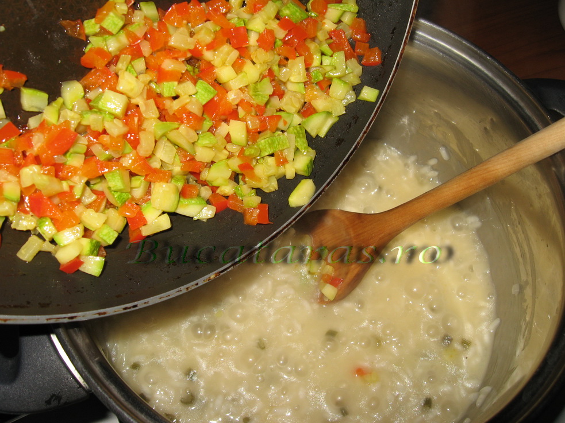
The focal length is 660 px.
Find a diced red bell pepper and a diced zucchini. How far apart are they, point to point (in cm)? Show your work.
Diced red bell pepper: pixel (42, 205), depth ≈ 23.9 cm
Diced zucchini: pixel (111, 103), depth ≈ 24.7 cm
Gap in the image plane ≈ 4.5 cm
Depth gap = 24.7 - 23.9 = 0.8 cm
Distance = √(gap in the image plane² + depth gap²) = √(4.5² + 0.8²) = 4.6 cm
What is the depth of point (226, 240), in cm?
25.9
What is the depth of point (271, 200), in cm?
26.9
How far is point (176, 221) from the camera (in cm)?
26.3
